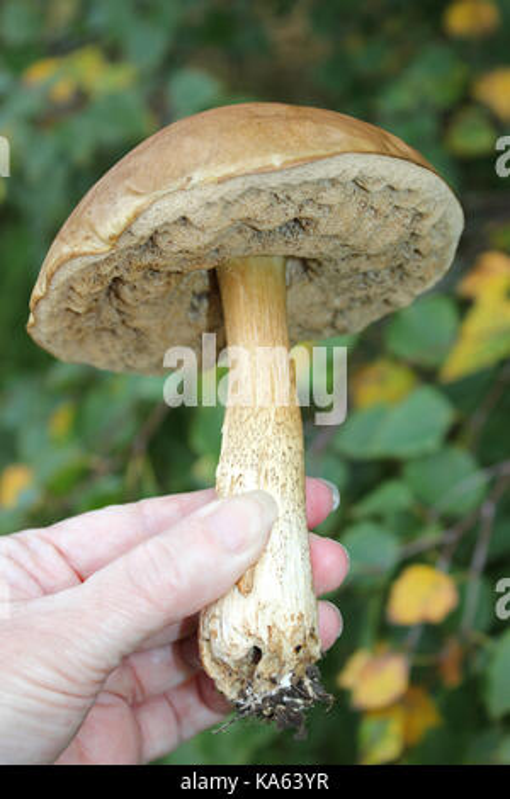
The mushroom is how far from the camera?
The depth is 32.9 centimetres.
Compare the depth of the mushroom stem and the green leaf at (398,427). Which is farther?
It would be the green leaf.
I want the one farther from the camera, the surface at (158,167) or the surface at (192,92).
The surface at (192,92) is deeper.
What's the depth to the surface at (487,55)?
51.8 centimetres or so.
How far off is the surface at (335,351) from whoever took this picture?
41.3 centimetres.
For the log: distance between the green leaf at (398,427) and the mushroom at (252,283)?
That's roughly 9.0 centimetres.
